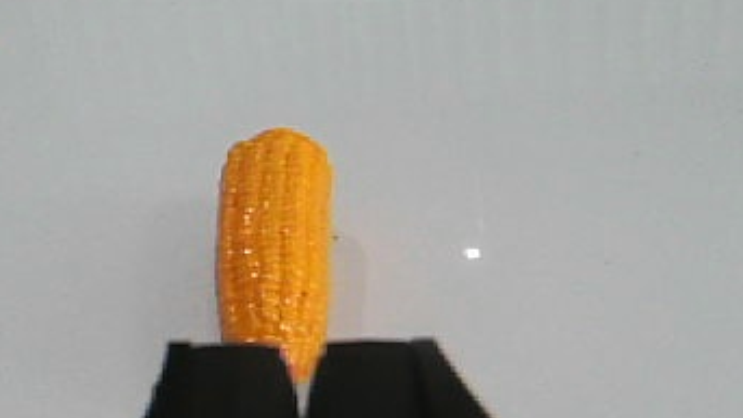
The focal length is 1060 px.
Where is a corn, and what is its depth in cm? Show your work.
Location: (276, 180)
Opposite edges: (217, 254), (328, 254)
Size in the image = 328 - 217 = 111 px
Physical size ~ 4.1 cm
Distance = focal length * physical size / size in the image = 1060 * 4.1 / 111 = 39.2 cm
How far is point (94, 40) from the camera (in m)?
0.68
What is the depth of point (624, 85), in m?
0.55
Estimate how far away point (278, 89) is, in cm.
58.5
